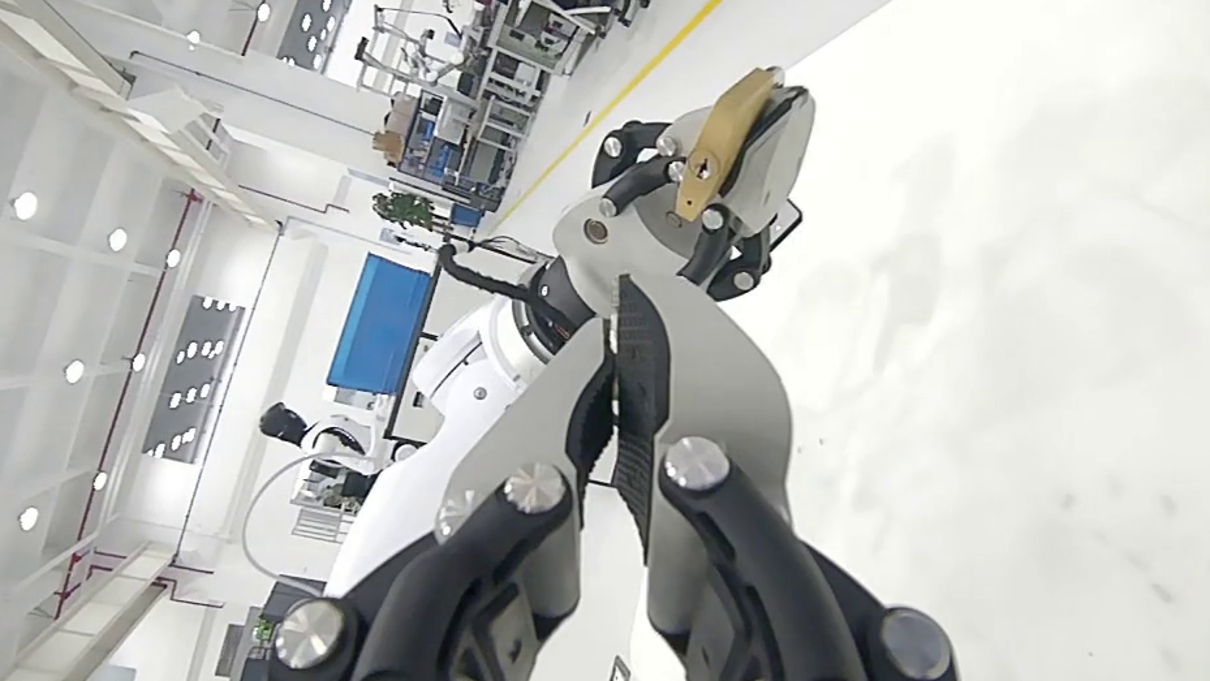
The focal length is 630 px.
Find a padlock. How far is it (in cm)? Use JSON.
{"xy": [722, 136], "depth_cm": 20.7}
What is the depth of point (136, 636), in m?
4.92
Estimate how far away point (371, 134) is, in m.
5.11
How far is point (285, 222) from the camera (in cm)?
593.1
